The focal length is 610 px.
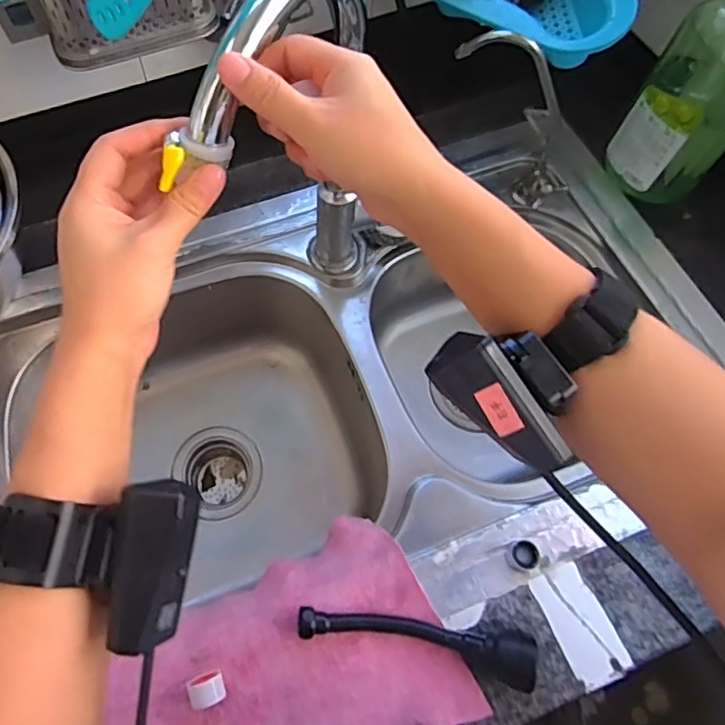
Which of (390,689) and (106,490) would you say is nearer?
(106,490)

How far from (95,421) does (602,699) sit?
3.944 feet

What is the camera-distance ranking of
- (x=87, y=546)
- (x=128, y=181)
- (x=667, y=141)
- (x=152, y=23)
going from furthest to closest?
(x=667, y=141) > (x=152, y=23) > (x=128, y=181) > (x=87, y=546)

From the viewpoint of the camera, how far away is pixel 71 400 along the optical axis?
281 millimetres

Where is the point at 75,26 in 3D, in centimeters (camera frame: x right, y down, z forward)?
(-26.0, -30.5, 48.6)

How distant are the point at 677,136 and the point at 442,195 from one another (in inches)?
19.65

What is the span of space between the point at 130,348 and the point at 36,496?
7.8 centimetres

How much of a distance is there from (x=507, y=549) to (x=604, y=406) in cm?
31.5

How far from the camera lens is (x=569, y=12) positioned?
635 mm

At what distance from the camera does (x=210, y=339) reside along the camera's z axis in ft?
2.650

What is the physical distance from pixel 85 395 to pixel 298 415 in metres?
0.533

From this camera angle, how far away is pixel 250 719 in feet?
1.714

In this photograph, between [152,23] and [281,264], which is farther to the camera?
[281,264]

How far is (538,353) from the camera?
28.9cm

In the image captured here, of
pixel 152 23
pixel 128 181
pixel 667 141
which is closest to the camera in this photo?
pixel 128 181

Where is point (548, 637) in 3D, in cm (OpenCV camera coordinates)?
(14.8, 21.9, 57.3)

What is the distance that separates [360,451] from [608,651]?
0.308 meters

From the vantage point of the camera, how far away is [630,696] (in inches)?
47.70

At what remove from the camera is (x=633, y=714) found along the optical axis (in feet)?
3.969

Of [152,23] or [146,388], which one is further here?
[146,388]

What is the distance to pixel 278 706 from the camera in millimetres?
527

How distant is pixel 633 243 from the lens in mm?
737

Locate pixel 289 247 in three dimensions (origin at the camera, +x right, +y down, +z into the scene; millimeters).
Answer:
(-88, -137, 691)
